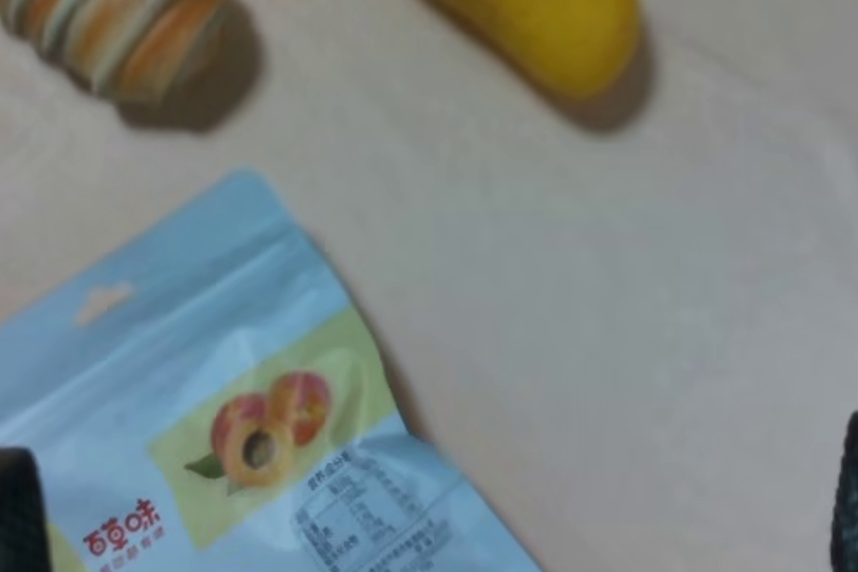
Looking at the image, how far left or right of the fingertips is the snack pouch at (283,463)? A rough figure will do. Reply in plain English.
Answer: Something like 0.05 m left.
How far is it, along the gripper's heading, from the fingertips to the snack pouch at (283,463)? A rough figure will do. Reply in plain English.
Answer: About 0.17 m, forward only.
